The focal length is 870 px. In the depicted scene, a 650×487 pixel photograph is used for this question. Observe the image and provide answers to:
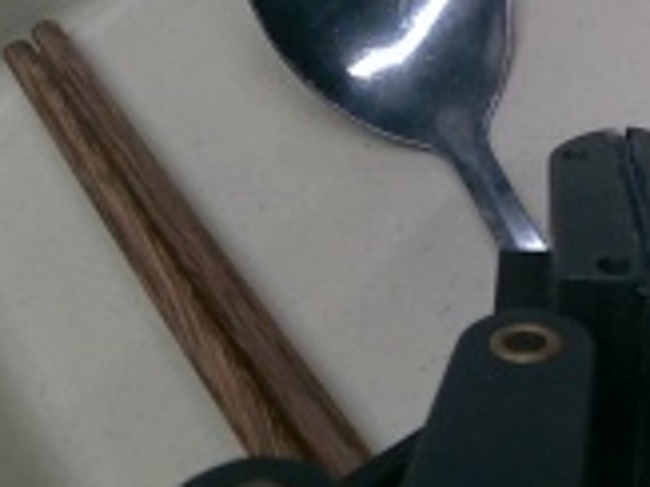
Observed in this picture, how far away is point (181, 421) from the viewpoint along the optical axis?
124 mm

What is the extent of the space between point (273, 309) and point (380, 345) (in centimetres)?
1.6

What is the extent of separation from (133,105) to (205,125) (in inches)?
0.54

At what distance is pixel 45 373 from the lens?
0.436ft

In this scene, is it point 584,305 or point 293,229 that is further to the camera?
point 293,229

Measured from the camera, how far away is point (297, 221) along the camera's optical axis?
5.04 inches

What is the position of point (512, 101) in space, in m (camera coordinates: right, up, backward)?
(0.027, 0.020, -0.121)

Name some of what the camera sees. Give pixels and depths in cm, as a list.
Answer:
- chopsticks [165,249]: 13.1 cm

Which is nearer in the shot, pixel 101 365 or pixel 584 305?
pixel 584 305

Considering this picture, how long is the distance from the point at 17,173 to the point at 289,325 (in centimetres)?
5.3

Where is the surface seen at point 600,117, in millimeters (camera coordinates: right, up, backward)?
(38, 18, -117)

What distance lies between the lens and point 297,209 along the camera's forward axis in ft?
0.422

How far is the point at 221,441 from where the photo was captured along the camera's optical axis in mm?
121

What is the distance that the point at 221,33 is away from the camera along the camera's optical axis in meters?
0.145

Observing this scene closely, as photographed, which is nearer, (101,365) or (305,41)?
(305,41)

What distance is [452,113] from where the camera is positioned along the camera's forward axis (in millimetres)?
112

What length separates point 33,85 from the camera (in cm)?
14.9
